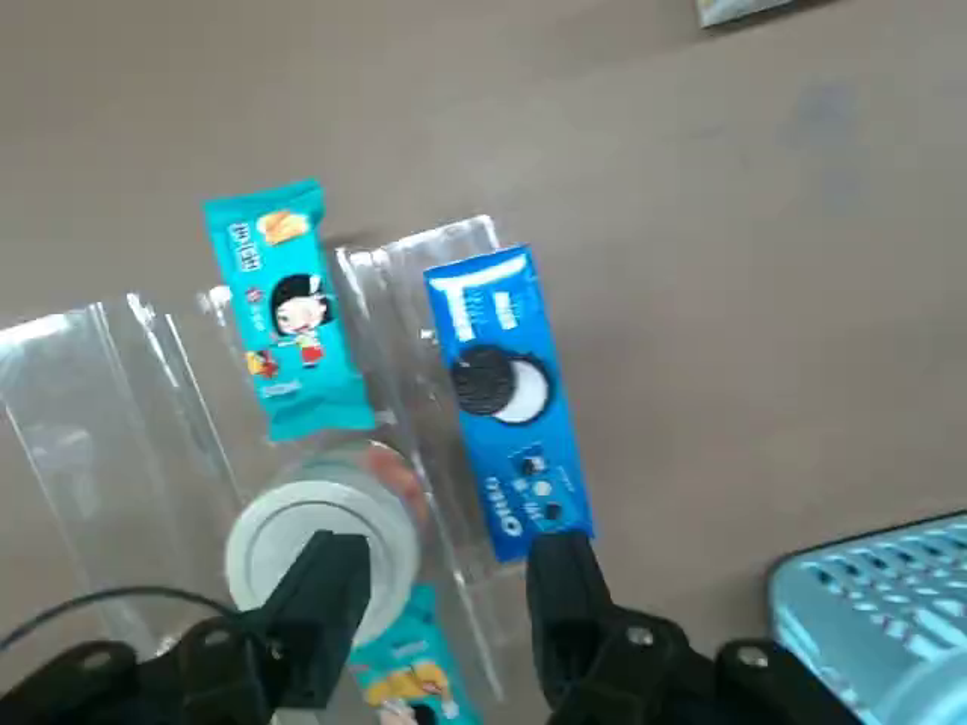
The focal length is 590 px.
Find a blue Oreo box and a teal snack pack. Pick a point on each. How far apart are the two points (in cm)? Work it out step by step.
Blue Oreo box: pixel (485, 298), depth ≈ 31.9 cm
Teal snack pack: pixel (310, 388), depth ≈ 28.0 cm
Difference in the image plane ≈ 9.7 cm
Depth difference = 31.9 - 28.0 = 3.9 cm
Distance = √(difference in the image plane² + depth difference²) = √(9.7² + 3.9²) = 10.5 cm
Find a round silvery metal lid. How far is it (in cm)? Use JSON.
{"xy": [340, 499], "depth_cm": 24.1}
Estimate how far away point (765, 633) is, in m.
0.448
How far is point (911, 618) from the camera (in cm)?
32.5
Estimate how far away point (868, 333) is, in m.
0.418
